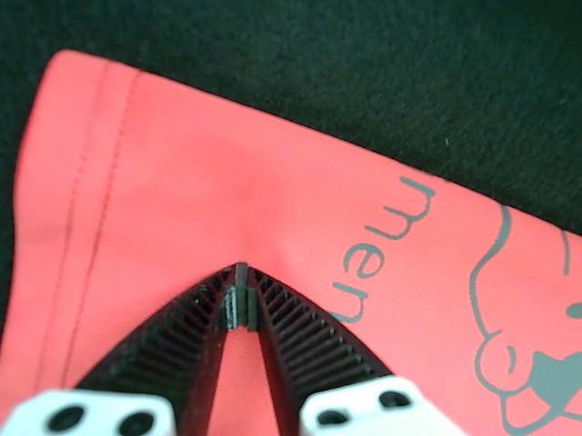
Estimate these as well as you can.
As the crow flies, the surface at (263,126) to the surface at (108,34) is 6 cm.
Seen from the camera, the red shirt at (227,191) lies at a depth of 13 cm.
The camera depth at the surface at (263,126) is 13 cm.
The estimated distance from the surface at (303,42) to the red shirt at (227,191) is 6 cm.
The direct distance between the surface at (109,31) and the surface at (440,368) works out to 16 cm.
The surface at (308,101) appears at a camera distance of 15 cm.
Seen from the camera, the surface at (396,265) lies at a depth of 15 cm.
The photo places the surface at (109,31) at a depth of 13 cm.
